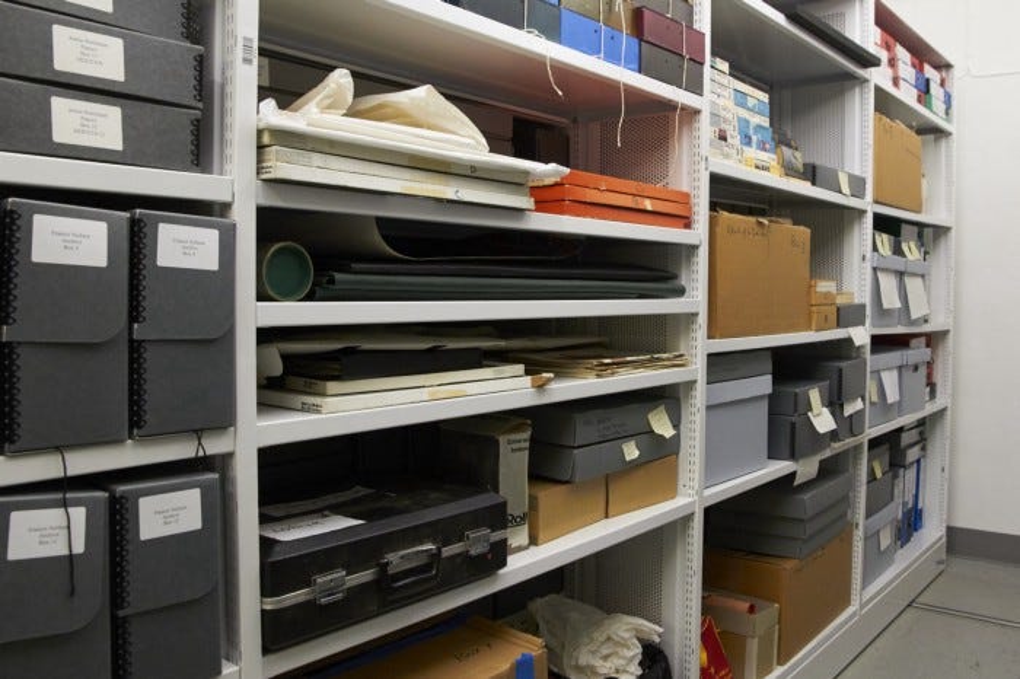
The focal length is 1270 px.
**Question:** Which sits closer to the camera, the stack of gray boxes at (784, 516) or the gray flat box at (182, 324), in this frame?
**Answer:** Between the stack of gray boxes at (784, 516) and the gray flat box at (182, 324), the one more in the foreground is the gray flat box.

**Question:** Tell me if the gray flat box at (182, 324) would slide into a 6.1 cm opening without touching the sides.
**Answer:** no

**Question:** What is the distance between the gray flat box at (182, 324) and the white shelf at (458, 212), measured point to point?
**Answer:** In the real scene, the gray flat box at (182, 324) and the white shelf at (458, 212) are separated by 50 cm, point to point.

